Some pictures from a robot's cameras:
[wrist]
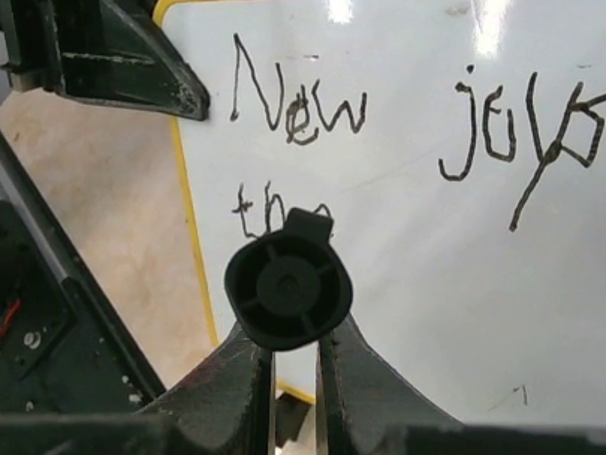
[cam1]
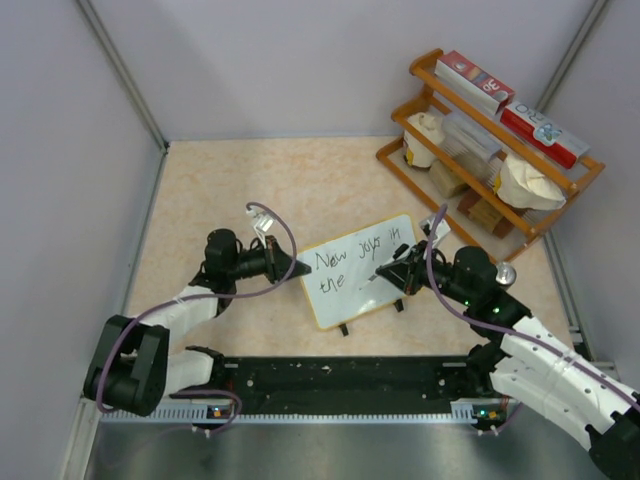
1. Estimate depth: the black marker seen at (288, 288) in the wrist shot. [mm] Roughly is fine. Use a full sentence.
The depth at the black marker seen at (288, 288) in the wrist shot is 90 millimeters.
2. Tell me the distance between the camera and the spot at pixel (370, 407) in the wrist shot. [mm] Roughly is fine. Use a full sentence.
The distance between the lens and the spot at pixel (370, 407) in the wrist shot is 83 millimeters.
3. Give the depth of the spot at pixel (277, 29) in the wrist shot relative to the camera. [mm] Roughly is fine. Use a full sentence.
From where the picture was taken, the spot at pixel (277, 29) in the wrist shot is about 257 millimeters away.
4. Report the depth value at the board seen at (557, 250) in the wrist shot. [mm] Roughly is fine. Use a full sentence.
The camera is separated from the board seen at (557, 250) in the wrist shot by 218 millimeters.
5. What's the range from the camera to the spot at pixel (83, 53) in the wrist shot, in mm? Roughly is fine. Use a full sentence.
The spot at pixel (83, 53) in the wrist shot has a depth from the camera of 294 millimeters.
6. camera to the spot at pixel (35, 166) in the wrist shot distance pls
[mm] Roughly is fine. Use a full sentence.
The z-distance from the camera to the spot at pixel (35, 166) in the wrist shot is 598 millimeters.
